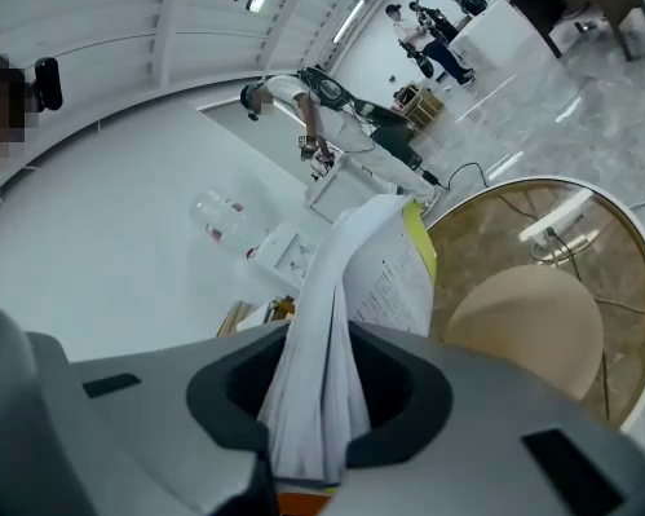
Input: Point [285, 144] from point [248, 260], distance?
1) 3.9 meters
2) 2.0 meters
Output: 2
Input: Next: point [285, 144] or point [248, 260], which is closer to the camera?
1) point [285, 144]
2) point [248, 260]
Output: 2
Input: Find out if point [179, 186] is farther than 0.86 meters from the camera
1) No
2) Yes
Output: 2
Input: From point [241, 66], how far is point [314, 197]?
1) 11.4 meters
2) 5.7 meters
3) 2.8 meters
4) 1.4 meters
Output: 3
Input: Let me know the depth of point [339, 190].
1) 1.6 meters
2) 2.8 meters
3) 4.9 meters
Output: 1
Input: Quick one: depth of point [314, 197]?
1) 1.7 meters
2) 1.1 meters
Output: 1
